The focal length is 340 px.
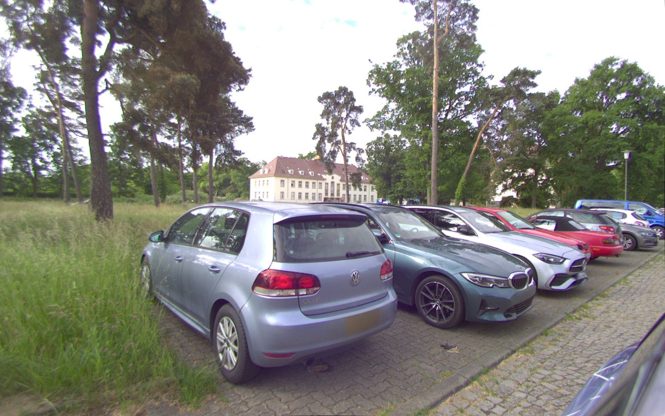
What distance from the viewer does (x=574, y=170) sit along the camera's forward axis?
53.7 m

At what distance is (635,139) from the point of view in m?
57.0

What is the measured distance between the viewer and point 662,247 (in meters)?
13.2

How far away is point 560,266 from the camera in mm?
5738

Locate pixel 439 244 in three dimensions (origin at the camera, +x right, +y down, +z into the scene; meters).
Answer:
(1.50, 0.53, 4.62)

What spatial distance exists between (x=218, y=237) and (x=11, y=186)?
325 ft

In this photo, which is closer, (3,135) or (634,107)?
(634,107)

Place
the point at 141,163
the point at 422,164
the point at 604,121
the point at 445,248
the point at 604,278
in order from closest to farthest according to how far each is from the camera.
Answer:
1. the point at 445,248
2. the point at 604,278
3. the point at 141,163
4. the point at 422,164
5. the point at 604,121

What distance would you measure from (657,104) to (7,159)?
12216 centimetres

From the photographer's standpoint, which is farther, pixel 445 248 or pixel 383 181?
pixel 383 181

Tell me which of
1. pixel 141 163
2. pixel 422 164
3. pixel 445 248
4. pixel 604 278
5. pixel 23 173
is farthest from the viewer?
pixel 23 173

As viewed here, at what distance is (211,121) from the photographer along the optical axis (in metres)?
8.33

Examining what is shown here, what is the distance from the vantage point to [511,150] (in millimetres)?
47838

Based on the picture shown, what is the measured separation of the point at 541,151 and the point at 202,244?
212 feet

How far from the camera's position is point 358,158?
62.5 meters

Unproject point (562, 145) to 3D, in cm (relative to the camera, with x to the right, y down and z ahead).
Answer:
(3677, -886, 5398)

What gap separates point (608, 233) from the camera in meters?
9.14

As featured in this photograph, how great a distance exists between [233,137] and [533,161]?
4487cm

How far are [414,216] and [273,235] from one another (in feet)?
12.9

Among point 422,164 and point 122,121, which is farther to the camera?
point 422,164

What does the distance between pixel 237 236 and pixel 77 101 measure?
4.55m

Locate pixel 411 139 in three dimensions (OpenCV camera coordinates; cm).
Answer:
(1220, -902, 5039)

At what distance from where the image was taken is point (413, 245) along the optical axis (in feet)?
15.4
